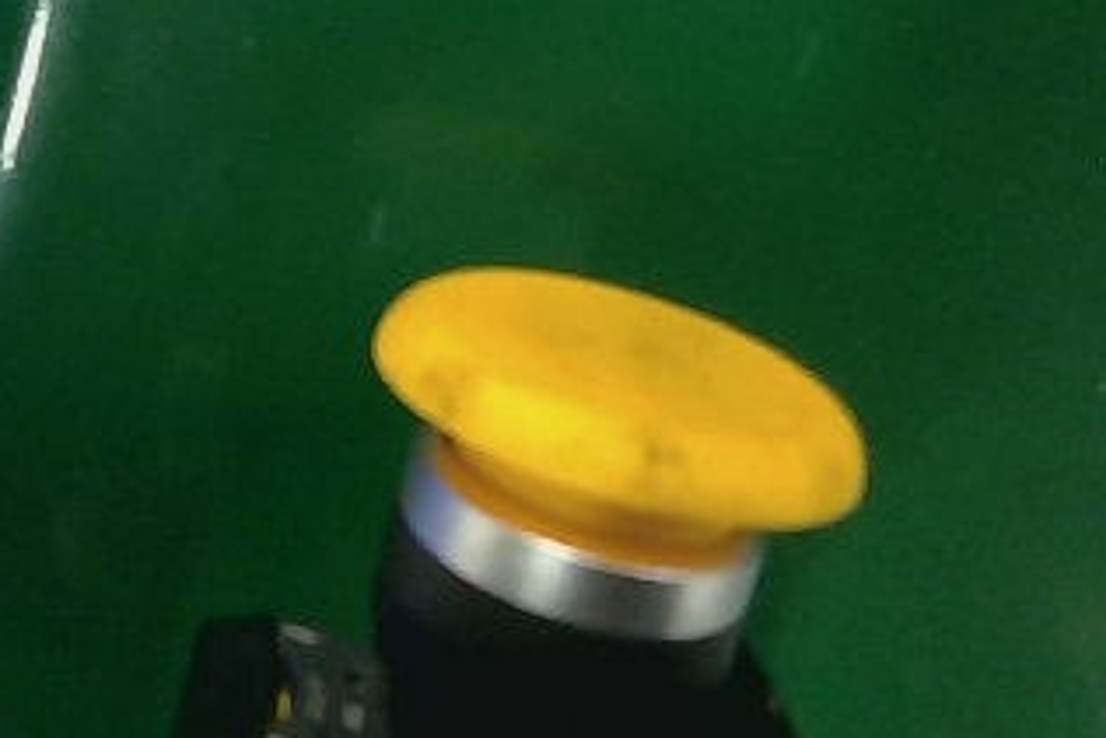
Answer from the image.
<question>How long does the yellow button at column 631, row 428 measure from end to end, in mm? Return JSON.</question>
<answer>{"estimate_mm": 44}</answer>
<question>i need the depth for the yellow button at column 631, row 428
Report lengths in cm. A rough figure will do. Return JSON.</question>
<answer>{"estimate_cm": 14}</answer>
